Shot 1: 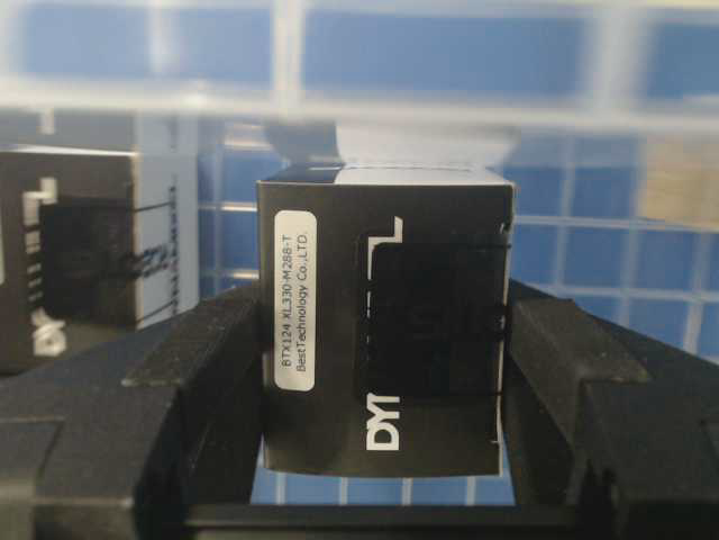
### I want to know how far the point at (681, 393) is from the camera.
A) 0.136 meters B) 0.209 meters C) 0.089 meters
C

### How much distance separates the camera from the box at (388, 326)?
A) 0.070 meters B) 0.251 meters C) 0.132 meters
C

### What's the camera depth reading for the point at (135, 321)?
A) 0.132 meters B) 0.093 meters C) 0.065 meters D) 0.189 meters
D

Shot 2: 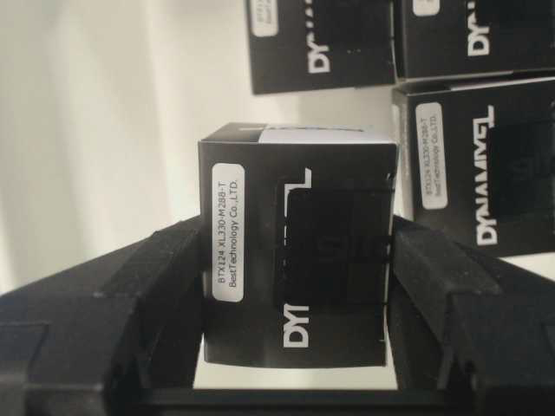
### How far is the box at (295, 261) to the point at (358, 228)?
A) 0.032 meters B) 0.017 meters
B

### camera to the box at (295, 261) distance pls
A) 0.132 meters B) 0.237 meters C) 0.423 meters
A

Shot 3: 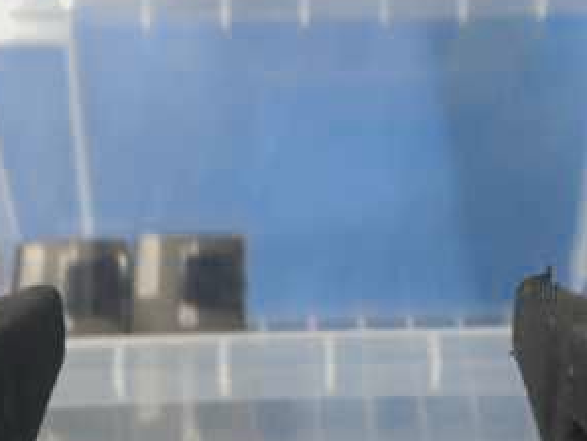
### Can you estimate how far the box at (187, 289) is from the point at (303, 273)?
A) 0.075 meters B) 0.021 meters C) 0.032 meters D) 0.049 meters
A

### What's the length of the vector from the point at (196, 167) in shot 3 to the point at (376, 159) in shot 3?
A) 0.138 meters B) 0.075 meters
B

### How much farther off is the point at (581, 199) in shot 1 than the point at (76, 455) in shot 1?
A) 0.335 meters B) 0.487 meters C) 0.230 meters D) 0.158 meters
D

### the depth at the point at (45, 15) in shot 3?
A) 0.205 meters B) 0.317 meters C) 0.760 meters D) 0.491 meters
D

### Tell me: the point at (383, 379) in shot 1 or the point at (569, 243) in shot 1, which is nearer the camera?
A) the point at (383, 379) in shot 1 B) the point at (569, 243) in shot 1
A

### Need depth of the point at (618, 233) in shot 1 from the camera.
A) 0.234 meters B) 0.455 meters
A

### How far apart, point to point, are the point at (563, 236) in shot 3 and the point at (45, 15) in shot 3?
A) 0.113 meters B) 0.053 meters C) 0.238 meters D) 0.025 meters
C

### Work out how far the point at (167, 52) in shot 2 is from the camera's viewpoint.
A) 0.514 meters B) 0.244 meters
B

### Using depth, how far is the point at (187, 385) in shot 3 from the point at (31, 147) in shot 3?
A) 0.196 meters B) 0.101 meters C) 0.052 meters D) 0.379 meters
A

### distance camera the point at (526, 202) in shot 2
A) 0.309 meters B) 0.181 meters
B

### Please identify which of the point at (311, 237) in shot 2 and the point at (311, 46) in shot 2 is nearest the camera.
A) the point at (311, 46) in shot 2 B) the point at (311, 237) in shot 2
B

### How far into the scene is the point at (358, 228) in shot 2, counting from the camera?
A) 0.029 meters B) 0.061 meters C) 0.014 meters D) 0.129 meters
D

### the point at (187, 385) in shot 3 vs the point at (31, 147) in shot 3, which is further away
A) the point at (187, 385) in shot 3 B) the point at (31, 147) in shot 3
B

